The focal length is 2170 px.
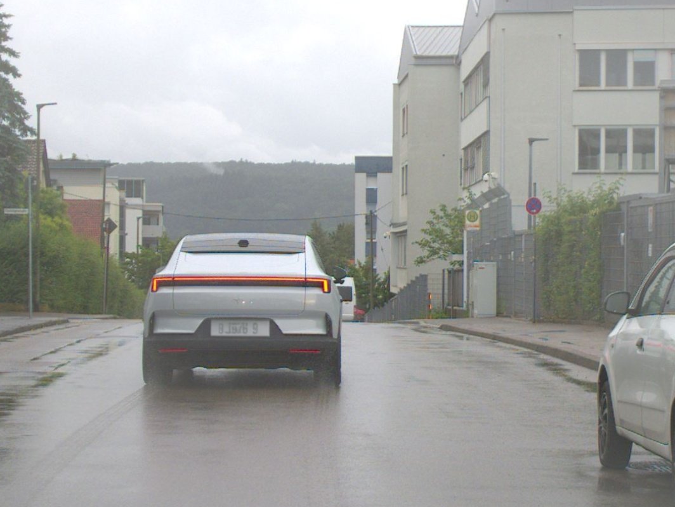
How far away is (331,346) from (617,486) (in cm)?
687

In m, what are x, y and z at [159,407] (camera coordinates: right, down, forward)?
(-1.48, 1.27, 18.05)

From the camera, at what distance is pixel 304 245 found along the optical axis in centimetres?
2099

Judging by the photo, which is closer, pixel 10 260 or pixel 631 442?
pixel 631 442

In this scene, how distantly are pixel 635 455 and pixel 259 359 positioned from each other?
686cm

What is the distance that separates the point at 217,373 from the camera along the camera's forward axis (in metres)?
20.4

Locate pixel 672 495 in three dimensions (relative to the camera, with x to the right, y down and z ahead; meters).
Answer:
(1.83, 1.31, 11.90)

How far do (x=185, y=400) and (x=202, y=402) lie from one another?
17 centimetres

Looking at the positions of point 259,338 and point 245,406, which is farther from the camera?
point 259,338

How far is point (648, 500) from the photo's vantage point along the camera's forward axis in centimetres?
1194

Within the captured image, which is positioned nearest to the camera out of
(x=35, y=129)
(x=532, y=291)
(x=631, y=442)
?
(x=631, y=442)

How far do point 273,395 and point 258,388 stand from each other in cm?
20

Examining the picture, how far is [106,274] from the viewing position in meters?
76.6

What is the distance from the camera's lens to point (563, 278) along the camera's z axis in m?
49.3

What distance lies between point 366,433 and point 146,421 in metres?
1.94

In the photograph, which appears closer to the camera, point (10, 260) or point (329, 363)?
point (329, 363)

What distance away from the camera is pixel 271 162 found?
66.9 ft

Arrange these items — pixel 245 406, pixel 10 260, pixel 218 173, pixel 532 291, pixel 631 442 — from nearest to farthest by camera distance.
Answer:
pixel 631 442
pixel 245 406
pixel 218 173
pixel 532 291
pixel 10 260

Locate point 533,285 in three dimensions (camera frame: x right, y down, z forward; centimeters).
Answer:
(502, 82, 5577)

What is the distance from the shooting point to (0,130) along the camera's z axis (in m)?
67.0

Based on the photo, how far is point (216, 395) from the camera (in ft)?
66.8

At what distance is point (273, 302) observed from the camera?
67.0 feet

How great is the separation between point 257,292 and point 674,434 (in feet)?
27.4
